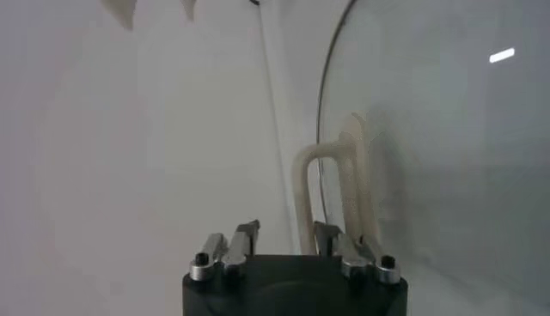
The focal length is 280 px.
From where the camera stands, is pixel (66, 161) or pixel (434, 75) closer?

pixel (434, 75)

Find the distance between pixel (211, 45) and the camera. (in cm)

57.3 cm

How far away does pixel (209, 28) sit from the point where this was shot (cm)?

57.3 cm

Distance of pixel (66, 161) relative to pixel (160, 270) (cm)?

27.5 cm

Tell me the distance between pixel (434, 75) and pixel (209, 28). (in cm)

52.5 cm

Give me the range from the camera to pixel (40, 170). (in cm)

53.0 cm

